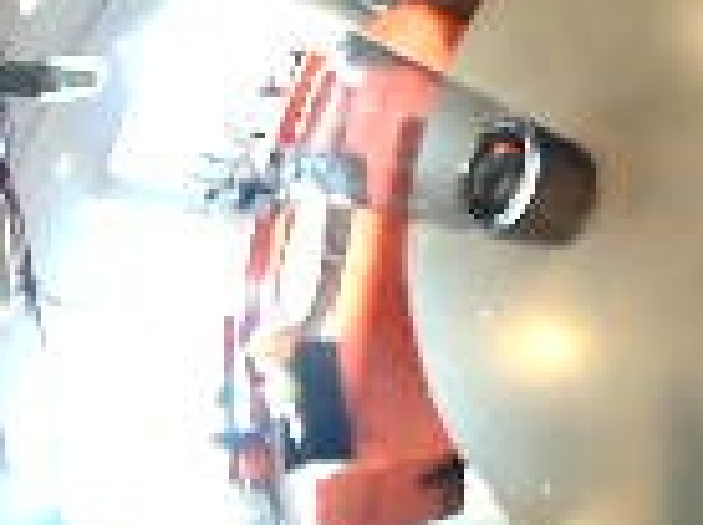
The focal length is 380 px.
Query: The point at (277,17) is how far from the point at (542,186)?
(1) 168.8 centimeters
(2) 296.1 centimeters
Result: (2) 296.1 centimeters
Query: How far does the point at (221,170) lie from the point of view of this shot?
(1) 277.3 centimeters
(2) 547.2 centimeters
Result: (2) 547.2 centimeters
Query: Compute the depth of the point at (471,160) in camera coordinates.
(1) 27.5 centimeters
(2) 15.5 centimeters
(3) 8.7 centimeters
(4) 4.9 centimeters
Result: (1) 27.5 centimeters
Query: Between the point at (216,252) and the point at (430,323), what's the distance?
(1) 1867.1 centimeters
(2) 979.8 centimeters
(3) 514.2 centimeters
Result: (3) 514.2 centimeters
